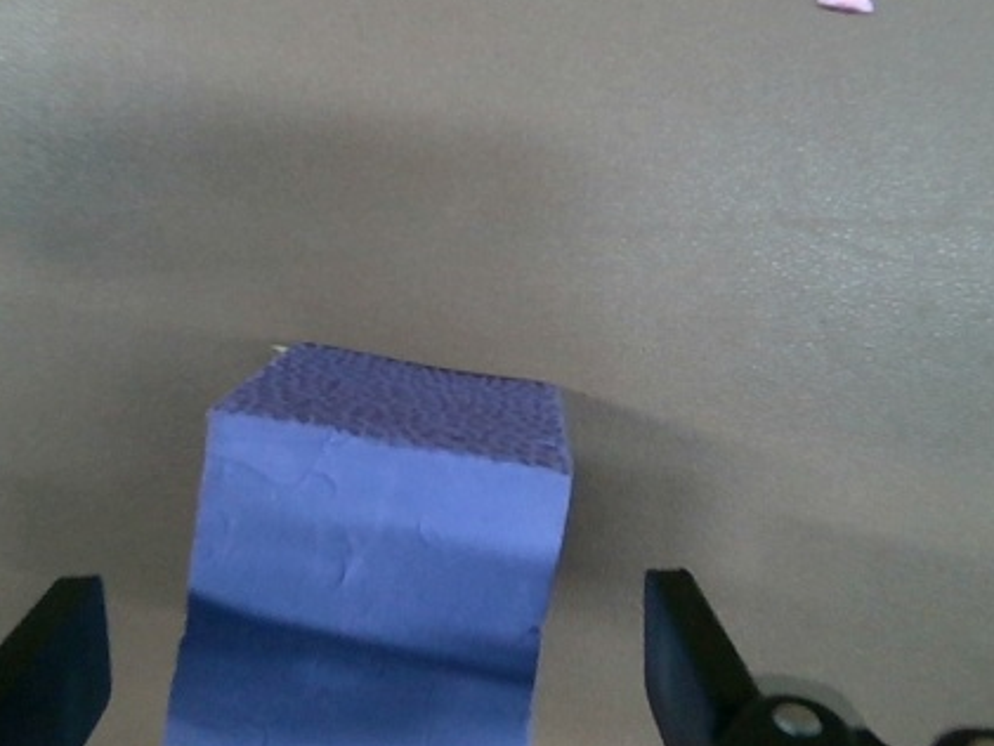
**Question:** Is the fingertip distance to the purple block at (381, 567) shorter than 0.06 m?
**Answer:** yes

